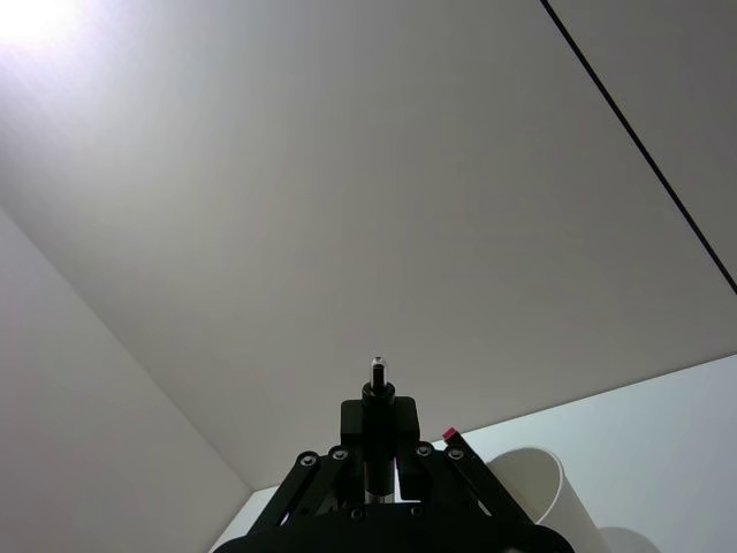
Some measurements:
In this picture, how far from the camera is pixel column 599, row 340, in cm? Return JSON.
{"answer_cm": 48.3}
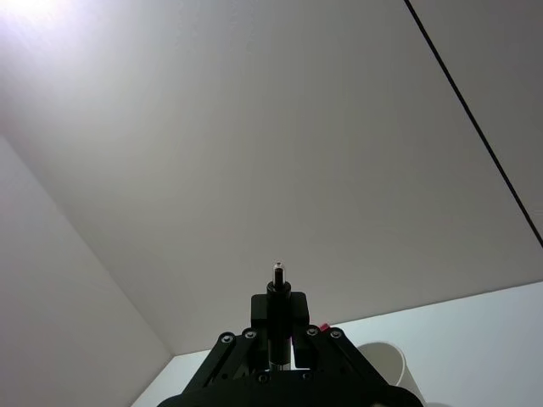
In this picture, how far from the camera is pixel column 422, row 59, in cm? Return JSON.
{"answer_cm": 45.7}
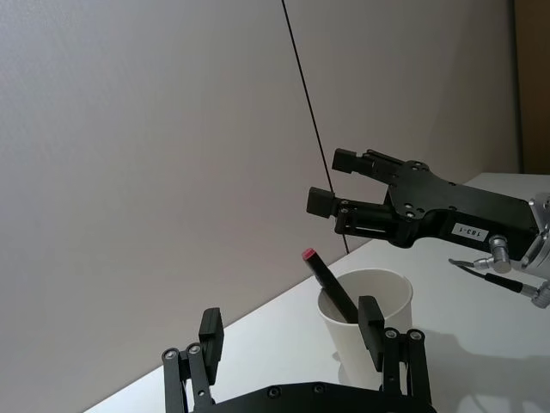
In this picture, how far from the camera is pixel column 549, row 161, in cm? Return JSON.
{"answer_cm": 80.0}
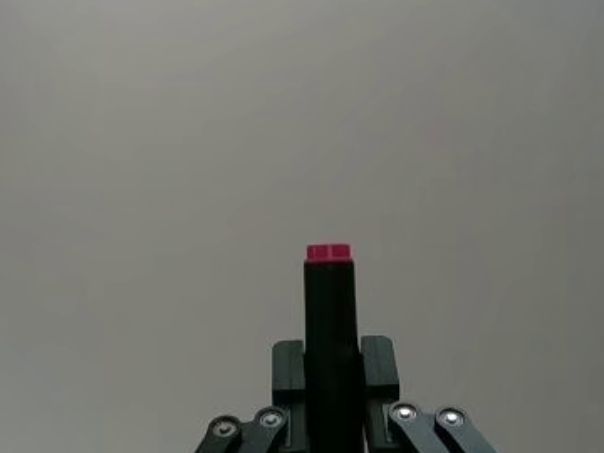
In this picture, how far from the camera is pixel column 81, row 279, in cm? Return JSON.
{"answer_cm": 58.5}
